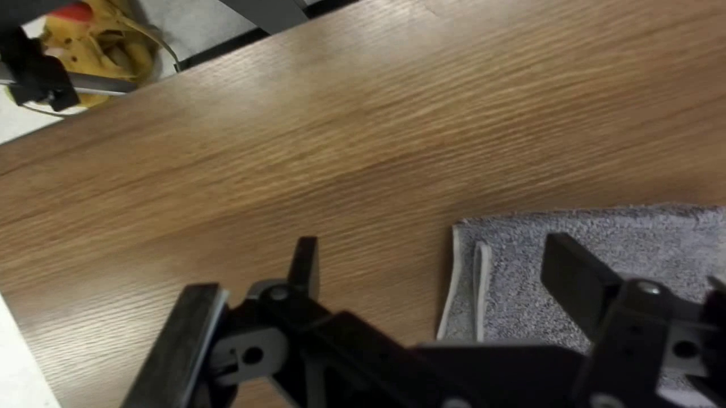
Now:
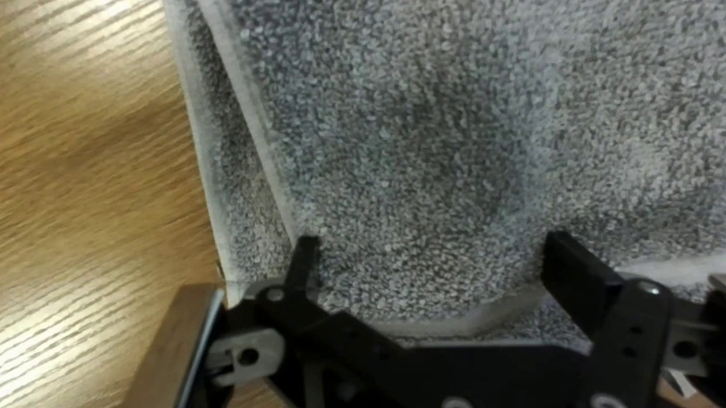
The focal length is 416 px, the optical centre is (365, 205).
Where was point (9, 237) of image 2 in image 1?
hidden
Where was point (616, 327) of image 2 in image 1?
on the gripper
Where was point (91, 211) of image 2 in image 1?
[380, 312]
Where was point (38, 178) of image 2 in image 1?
[362, 293]
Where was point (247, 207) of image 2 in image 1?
[458, 324]
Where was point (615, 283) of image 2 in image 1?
on the gripper
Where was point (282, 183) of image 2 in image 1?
[483, 319]
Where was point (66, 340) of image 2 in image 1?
hidden
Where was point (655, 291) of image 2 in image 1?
on the gripper
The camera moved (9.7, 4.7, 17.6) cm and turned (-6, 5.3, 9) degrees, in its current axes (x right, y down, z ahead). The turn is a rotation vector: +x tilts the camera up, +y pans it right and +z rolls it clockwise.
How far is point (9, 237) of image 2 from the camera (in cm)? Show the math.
In image 1: hidden, so can't triangulate
Depth ~ 16.2 cm
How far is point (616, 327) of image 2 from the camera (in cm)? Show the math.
In image 1: it moves with the camera, so can't triangulate
Depth ~ 9.3 cm
